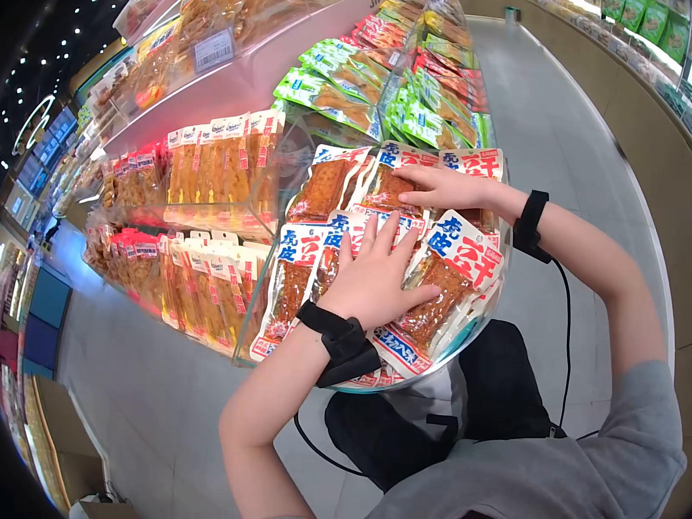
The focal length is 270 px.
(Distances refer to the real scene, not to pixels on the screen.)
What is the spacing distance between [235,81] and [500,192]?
40.4 centimetres

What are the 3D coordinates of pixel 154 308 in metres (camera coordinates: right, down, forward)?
(-0.438, 0.112, 0.481)

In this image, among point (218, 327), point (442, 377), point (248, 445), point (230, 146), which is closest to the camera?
point (248, 445)

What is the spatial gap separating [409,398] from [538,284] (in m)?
0.517

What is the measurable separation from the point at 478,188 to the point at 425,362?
0.669ft

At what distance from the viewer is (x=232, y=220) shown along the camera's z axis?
0.374 metres

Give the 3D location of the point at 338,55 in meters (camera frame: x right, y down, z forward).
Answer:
(-0.027, -0.403, 0.413)

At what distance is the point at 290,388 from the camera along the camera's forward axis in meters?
0.215

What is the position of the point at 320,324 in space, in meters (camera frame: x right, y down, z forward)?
(-0.022, 0.055, 0.220)

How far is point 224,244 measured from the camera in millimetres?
392

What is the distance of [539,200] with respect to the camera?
227mm

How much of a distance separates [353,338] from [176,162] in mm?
464

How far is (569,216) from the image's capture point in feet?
0.639

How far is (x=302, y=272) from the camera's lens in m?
0.329

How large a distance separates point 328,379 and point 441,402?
63.1 centimetres

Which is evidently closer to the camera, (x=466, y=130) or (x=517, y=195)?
(x=517, y=195)

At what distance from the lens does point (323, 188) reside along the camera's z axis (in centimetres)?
35.4

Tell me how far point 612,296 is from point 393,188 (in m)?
0.302

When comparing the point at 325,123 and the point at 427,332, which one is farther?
the point at 325,123

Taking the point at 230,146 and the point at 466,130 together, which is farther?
the point at 466,130

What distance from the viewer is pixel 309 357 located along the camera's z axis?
21.4cm

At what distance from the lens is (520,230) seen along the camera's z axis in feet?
0.814

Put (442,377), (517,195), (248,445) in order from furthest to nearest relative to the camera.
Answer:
1. (442,377)
2. (517,195)
3. (248,445)
